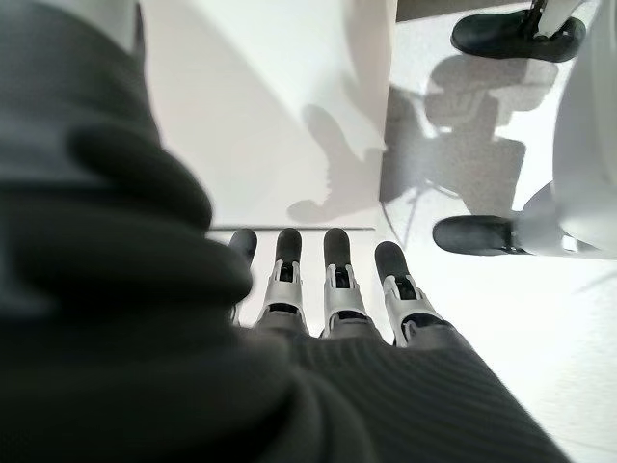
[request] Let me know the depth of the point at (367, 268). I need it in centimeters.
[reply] Estimated at 44.4 centimeters.
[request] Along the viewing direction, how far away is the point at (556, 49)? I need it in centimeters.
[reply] The depth is 42.5 centimeters.
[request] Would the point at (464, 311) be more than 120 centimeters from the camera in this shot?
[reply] nope
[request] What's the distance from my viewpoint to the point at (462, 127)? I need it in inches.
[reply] It's roughly 20.0 inches from the lens.
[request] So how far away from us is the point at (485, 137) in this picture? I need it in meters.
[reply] Close to 0.493 meters.
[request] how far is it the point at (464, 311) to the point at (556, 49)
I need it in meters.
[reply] They're about 0.441 meters apart.
